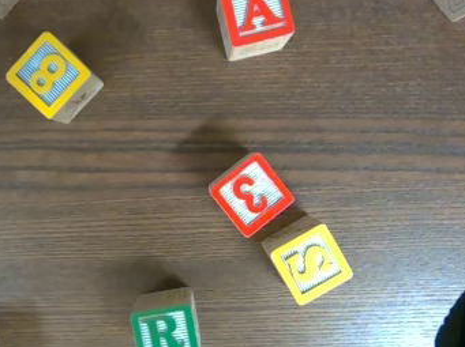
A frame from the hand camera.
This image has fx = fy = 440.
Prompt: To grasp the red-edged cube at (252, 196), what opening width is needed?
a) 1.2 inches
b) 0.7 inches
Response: a)

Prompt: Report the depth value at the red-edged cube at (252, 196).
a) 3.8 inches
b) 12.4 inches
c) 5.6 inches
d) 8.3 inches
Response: d)

